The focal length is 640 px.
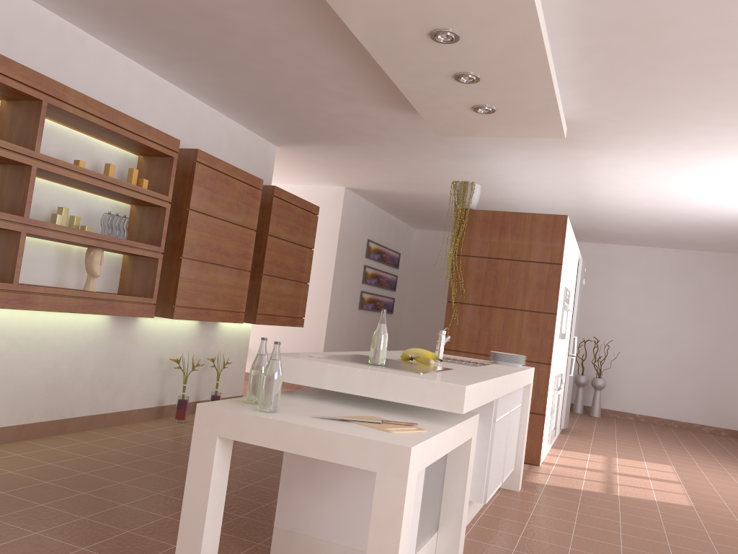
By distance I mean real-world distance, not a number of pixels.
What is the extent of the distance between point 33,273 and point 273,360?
227 centimetres

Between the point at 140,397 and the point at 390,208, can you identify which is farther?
the point at 390,208

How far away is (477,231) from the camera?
5371mm

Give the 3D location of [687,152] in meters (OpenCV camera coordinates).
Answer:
(2.36, -0.92, 4.74)

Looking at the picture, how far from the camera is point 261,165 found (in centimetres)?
596

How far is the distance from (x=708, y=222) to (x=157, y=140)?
5928mm

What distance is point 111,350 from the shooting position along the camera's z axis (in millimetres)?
4396

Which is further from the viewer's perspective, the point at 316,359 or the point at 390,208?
the point at 390,208

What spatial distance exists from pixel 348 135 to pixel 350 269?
9.52ft

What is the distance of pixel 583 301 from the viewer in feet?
31.2

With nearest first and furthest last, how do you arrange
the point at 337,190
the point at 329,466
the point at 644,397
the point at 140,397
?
1. the point at 329,466
2. the point at 140,397
3. the point at 337,190
4. the point at 644,397

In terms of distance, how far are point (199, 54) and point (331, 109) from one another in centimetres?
111

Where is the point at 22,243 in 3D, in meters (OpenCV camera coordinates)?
(-1.75, -0.17, 3.24)

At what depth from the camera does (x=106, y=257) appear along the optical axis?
13.7ft

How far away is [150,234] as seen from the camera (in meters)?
4.25

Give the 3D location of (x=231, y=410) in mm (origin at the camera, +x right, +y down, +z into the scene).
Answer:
(-438, 426, 2037)

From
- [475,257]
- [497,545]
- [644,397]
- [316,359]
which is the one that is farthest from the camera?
[644,397]

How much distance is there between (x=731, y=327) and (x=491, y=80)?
23.1ft

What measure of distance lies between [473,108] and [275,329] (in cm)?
464

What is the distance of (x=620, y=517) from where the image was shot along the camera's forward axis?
382 cm

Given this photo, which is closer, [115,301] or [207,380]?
[115,301]

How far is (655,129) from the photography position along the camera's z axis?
171 inches

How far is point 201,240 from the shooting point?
461 centimetres
